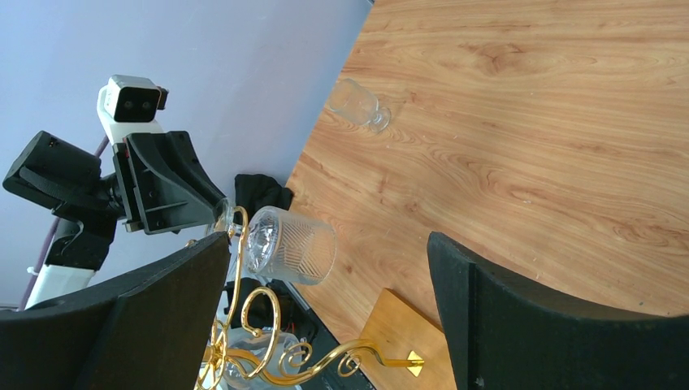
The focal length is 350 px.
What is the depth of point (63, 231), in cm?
39.4
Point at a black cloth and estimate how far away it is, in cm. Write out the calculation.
Location: (259, 191)
Opposite edges: (236, 197), (292, 197)
Size in pixels = 292 - 236 = 56 px
True size ≈ 14.4 cm
Depth = focal length · true size / size in pixels = 350 · 14.4 / 56 = 90.0 cm
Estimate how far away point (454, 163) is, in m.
0.558
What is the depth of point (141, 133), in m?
0.339
